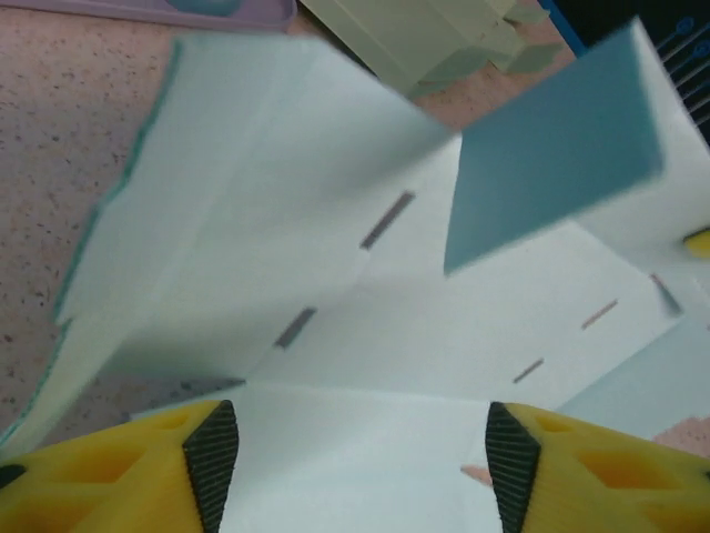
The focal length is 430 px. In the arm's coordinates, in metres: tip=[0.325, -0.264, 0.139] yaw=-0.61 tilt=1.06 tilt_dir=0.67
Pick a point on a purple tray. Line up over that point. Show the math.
Purple tray: pixel (272, 16)
Going straight down, the gripper lands at: (241, 462)
Offset right in the picture ≈ -0.021 m (as if seen from straight overhead; perspective puts the point's pixel right of the landing spot)
Offset up in the picture ≈ 0.305 m
Picture right, in the arm's axes = (cos(yaw), sin(yaw)) = (cos(-0.61), sin(-0.61)) = (0.820, -0.573)
Picture up, in the arm's axes = (-sin(yaw), cos(yaw)) = (0.573, 0.820)
Move = offset right * picture right + offset up * picture up = -0.021 * (0.820, -0.573) + 0.305 * (0.573, 0.820) = (0.158, 0.262) m
New position = tip + move = (0.325, -0.264) + (0.158, 0.262) = (0.483, -0.002) m
Distance to move = sqrt(0.158^2 + 0.262^2) = 0.306 m
Already lined up (within 0.02 m)? 0.306 >= 0.02, so no
